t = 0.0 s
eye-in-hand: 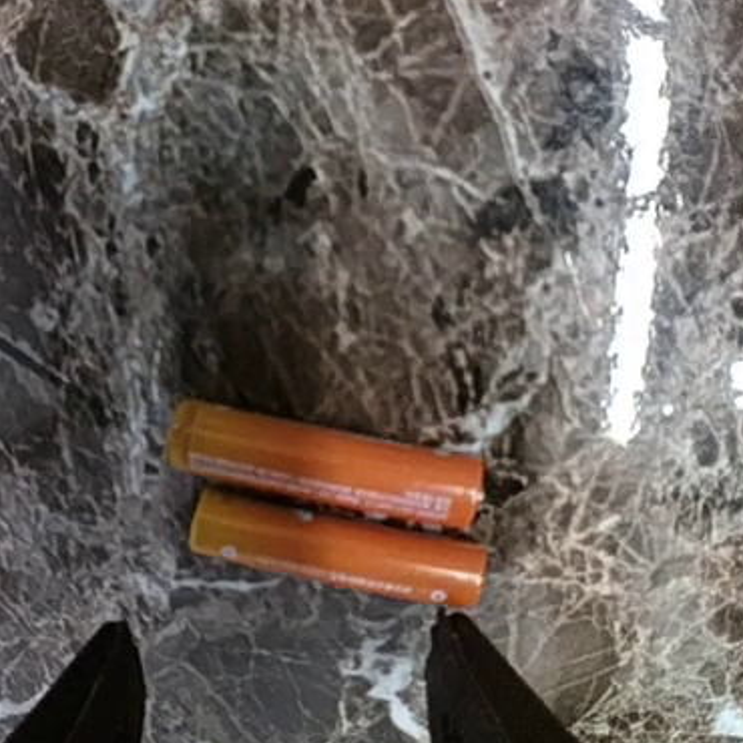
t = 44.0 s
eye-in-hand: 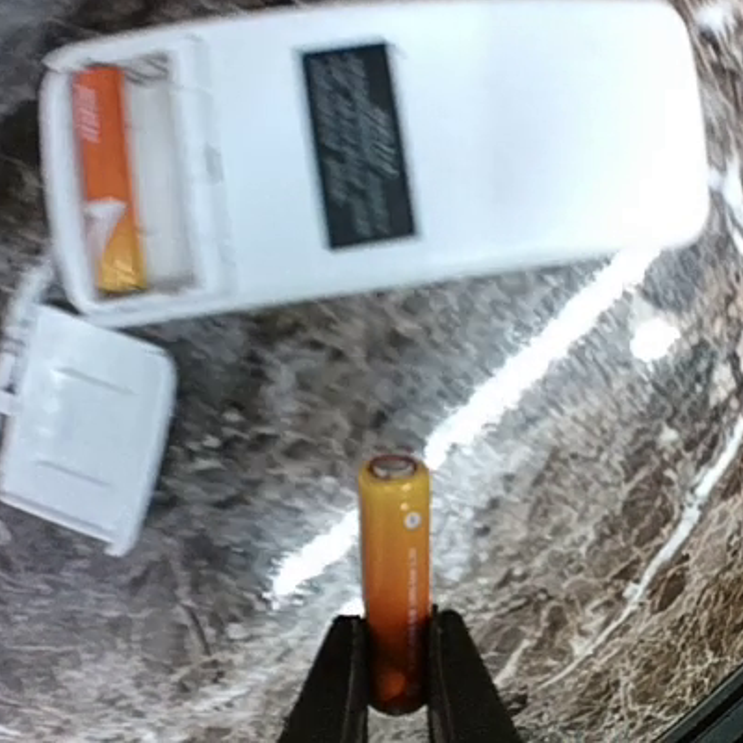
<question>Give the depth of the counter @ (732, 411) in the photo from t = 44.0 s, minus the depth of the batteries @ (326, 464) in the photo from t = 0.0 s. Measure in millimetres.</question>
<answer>61 mm</answer>
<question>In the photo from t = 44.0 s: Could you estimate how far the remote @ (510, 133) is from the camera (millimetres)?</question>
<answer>113 mm</answer>
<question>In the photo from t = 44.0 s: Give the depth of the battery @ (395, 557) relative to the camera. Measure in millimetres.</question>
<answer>84 mm</answer>
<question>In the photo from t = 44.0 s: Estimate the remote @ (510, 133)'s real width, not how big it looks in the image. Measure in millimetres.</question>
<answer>53 mm</answer>
